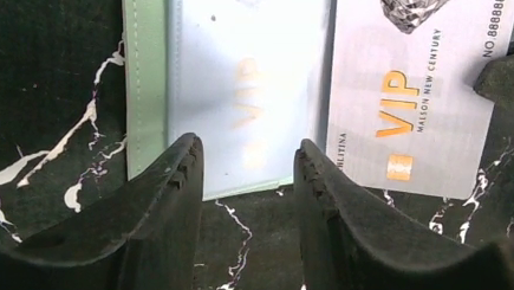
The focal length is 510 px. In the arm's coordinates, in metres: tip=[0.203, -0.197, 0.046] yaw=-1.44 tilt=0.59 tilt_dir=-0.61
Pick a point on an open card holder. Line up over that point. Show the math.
Open card holder: pixel (147, 57)
Spot straight below the gripper: (217, 109)
Gap right in the image: about -0.021 m
Gap up in the image: about 0.021 m
Image right, in the arm's axes = (cos(yaw), sin(yaw)) = (cos(-1.44), sin(-1.44)) = (0.130, -0.991)
Image up, in the arm's axes = (-sin(yaw), cos(yaw)) = (0.991, 0.130)
Move = gap right * image right + gap up * image up = -0.021 * (0.130, -0.991) + 0.021 * (0.991, 0.130) = (0.018, 0.024) m
New position = tip + move = (0.203, -0.197) + (0.018, 0.024) = (0.221, -0.173) m
Length of the move = sqrt(0.018^2 + 0.024^2) = 0.030 m
Lined up before the move (within 0.02 m)? 0.030 >= 0.02, so no
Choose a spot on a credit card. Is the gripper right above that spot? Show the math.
Credit card: pixel (412, 92)
Spot straight below the gripper: (217, 109)
Gap right in the image: about 0.060 m
Gap up in the image: about 0.004 m
Image right, in the arm's axes = (cos(yaw), sin(yaw)) = (cos(-1.44), sin(-1.44)) = (0.130, -0.991)
Image up, in the arm's axes = (-sin(yaw), cos(yaw)) = (0.991, 0.130)
Move = gap right * image right + gap up * image up = 0.060 * (0.130, -0.991) + 0.004 * (0.991, 0.130) = (0.012, -0.059) m
New position = tip + move = (0.203, -0.197) + (0.012, -0.059) = (0.215, -0.256) m
Length of the move = sqrt(0.012^2 + (-0.059)^2) = 0.060 m
Lined up (within 0.02 m)? 0.060 >= 0.02, so no
